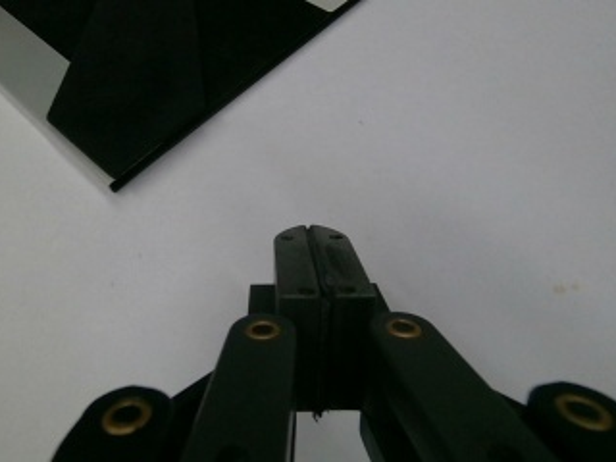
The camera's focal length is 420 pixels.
Question: Find the distance between point (83, 216) and the camera. In cm, please. Round it. Digits only.
Answer: 15

Question: Find the distance between the panel at pixel (145, 66) and the camera. In cm, please. Round it. Digits only.
Answer: 18

Question: Find the distance between the bare white sheet at pixel (489, 145) and the camera. In cm, please. Round it. Digits only.
Answer: 17

Question: Find the distance between point (162, 382) and the camera. In cm, please. Round it. Digits only.
Answer: 13

Question: Find the distance between point (258, 60) and the camera. In cm, please. Round it. Digits only.
Answer: 19

Question: Find the distance between point (397, 258) and the camera. In cm, please. Round it. Digits only.
Answer: 15

Question: Which object lies further away from the lens, point (239, 25) or point (487, 320)?
Answer: point (239, 25)

Question: Estimate the distance between the camera and point (199, 235). In cm, please. Round it. Digits only.
Answer: 15

